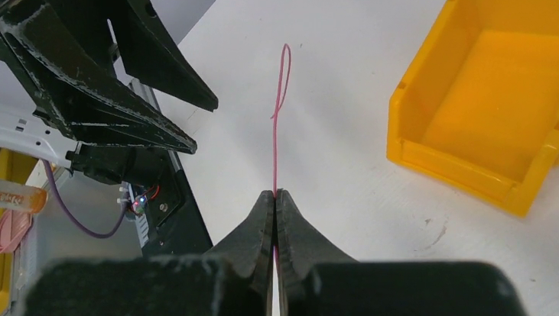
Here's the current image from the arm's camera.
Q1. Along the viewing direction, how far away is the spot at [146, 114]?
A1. 19.9 cm

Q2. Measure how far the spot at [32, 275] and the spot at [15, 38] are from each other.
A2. 79.7 cm

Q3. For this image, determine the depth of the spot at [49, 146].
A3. 44.4 cm

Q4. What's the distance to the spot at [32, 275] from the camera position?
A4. 73.0 cm

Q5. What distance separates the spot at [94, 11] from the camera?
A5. 19.7 cm

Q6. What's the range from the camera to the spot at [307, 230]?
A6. 9.5 cm

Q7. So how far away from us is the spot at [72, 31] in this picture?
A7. 18.5 cm

